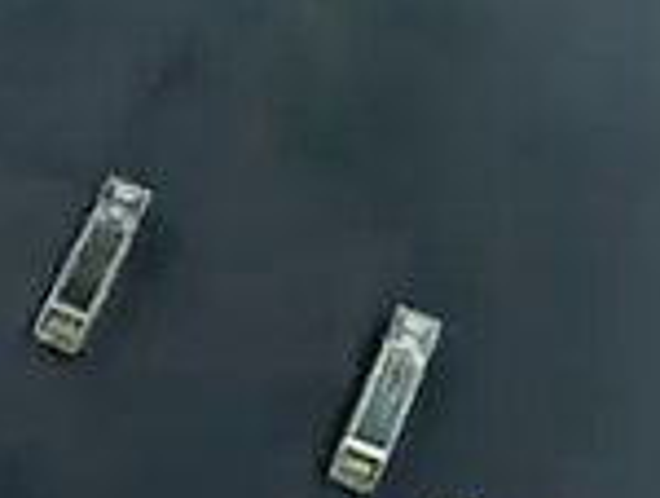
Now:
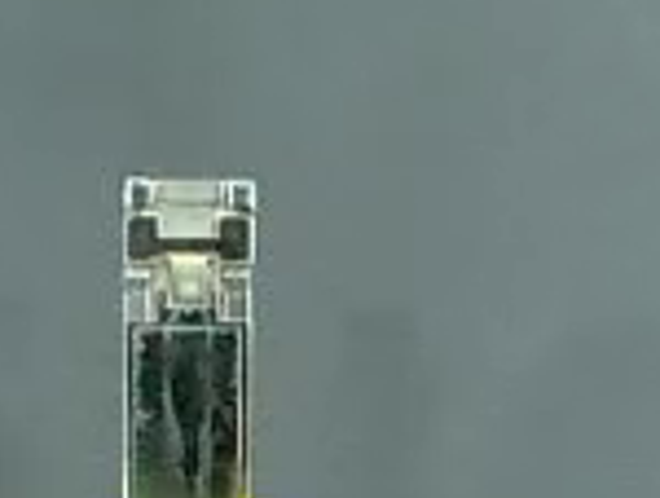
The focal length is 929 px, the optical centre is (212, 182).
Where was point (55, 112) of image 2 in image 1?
[321, 183]
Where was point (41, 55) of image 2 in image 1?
[321, 146]
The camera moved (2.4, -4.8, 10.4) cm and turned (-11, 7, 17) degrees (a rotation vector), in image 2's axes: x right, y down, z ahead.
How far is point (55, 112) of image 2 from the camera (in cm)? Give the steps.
Same point in image 1: (321, 183)
Lens distortion: small
Corrected for the turn = (321, 183) rotated by (11, -7, -17) degrees = (178, -10)
Parallax in x = 178 − 55 = 123 px
Pixels from centre = 178 − 212 = -34 px
Depth = (focal length × move right − pixels from centre × move ahead) ÷ parallax = (929 × 2.4 − (-34) × 10.4) ÷ 123 = (2229.6 − (-353.6)) ÷ 123 = 2583.2 ÷ 123 = 21.0 cm
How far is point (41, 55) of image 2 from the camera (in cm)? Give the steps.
Same point in image 1: (321, 146)
Lens distortion: small
Corrected for the turn = (321, 146) rotated by (11, -7, -17) degrees = (167, -47)
Parallax in x = 167 − 41 = 126 px
Pixels from centre = 167 − 212 = -45 px
Depth = (focal length × move right − pixels from centre × move ahead) ÷ parallax = (929 × 2.4 − (-45) × 10.4) ÷ 126 = (2229.6 − (-468)) ÷ 126 = 2697.6 ÷ 126 = 21.4 cm
